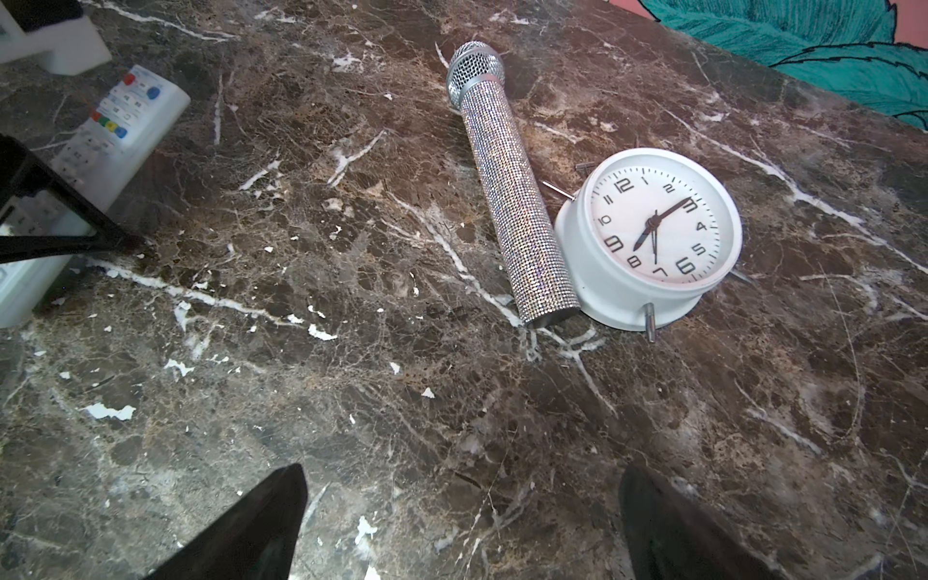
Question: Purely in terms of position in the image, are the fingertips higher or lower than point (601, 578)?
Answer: Higher.

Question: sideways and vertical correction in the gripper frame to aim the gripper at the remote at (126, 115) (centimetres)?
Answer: left by 22.7; up by 9.4

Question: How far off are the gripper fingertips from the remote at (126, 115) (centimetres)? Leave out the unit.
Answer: 31.3

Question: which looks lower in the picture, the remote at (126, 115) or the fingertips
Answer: The fingertips.

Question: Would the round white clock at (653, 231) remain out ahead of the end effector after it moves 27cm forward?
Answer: No.

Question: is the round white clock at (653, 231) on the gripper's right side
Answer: Yes.

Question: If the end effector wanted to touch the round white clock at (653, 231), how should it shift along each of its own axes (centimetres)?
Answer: right by 12.9; up by 3.0; forward by 14.7

